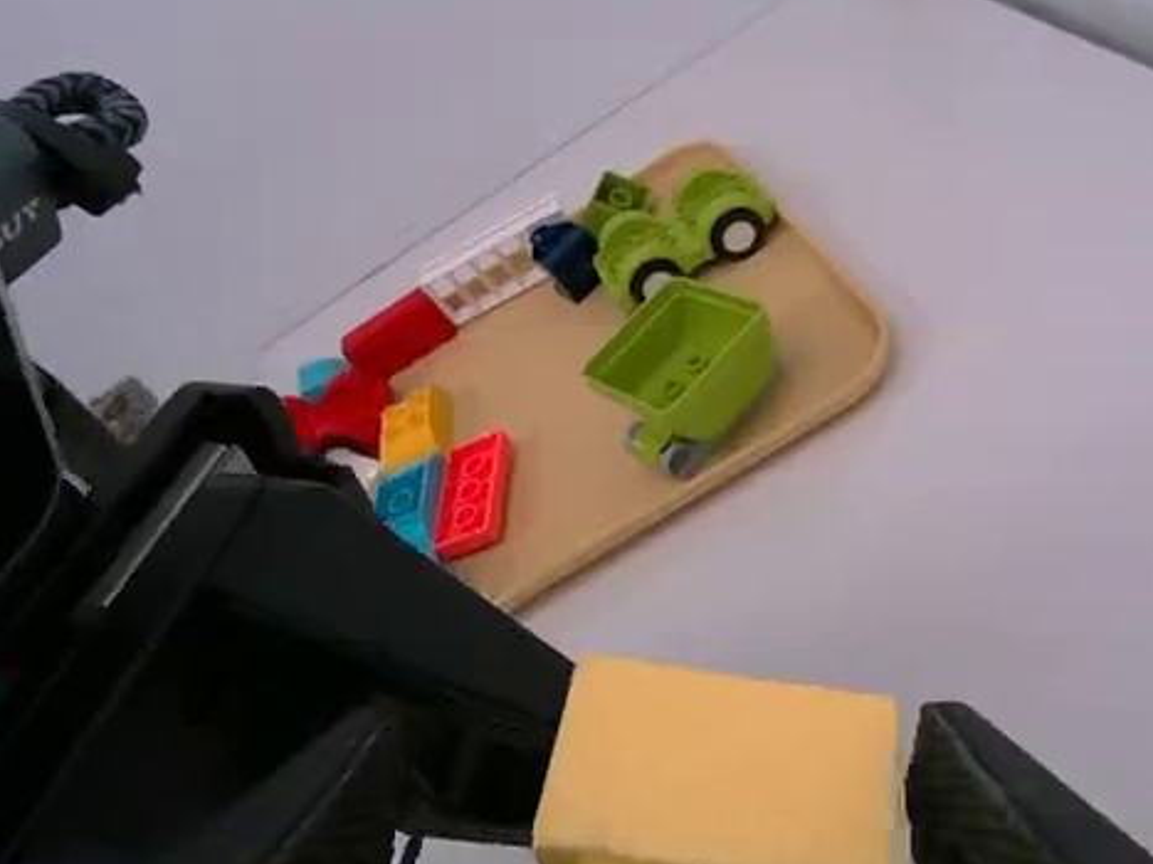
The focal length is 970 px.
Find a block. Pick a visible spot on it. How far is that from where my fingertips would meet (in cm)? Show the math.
Where the fingertips would meet: pixel (662, 761), depth ≈ 9.5 cm
Block: pixel (719, 778), depth ≈ 8.9 cm
Forward = object depth - fingertip depth = 8.9 - 9.5 = -0.6 cm
Right of the fingertips ≈ 0.5 cm
Down from the fingertips ≈ -0.1 cm
Total distance = √(forward² + right² + down²) = √((-0.6)² + 0.5² + (-0.1)²) = 0.8 cm
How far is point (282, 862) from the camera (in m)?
0.067
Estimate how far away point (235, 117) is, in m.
0.646
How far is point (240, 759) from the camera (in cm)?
11.4
